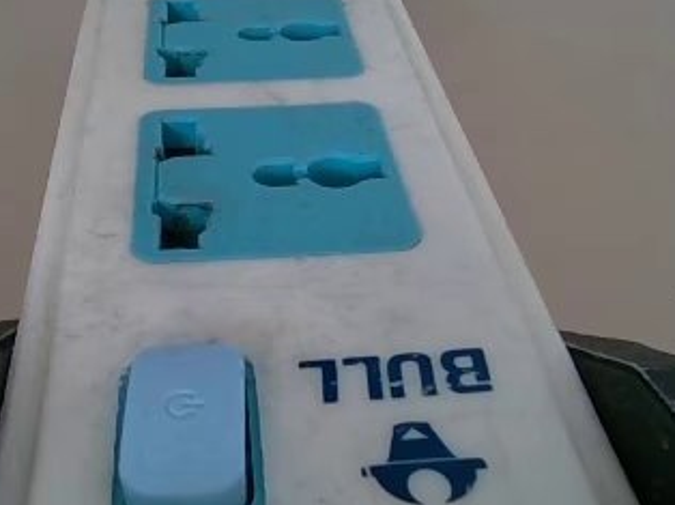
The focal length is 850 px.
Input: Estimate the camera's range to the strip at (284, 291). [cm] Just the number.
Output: 9.0
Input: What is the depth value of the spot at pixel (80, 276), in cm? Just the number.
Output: 9.0
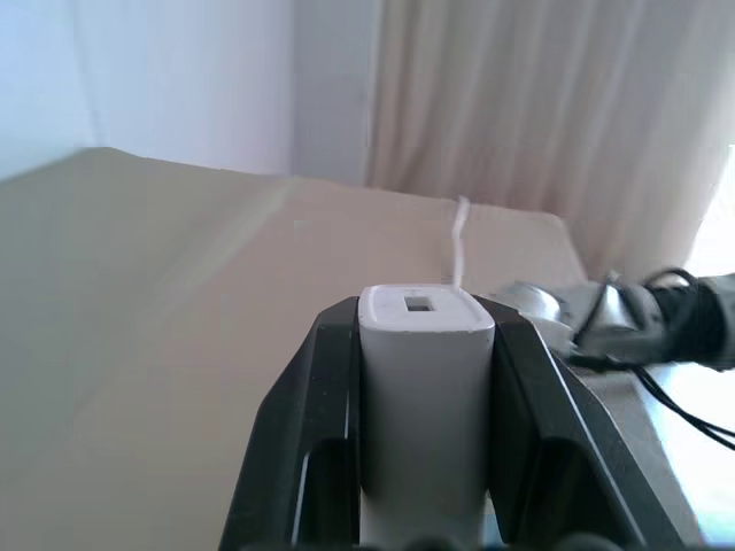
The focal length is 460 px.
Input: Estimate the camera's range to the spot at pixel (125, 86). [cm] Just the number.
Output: 84.6
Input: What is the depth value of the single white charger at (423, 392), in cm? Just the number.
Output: 7.0
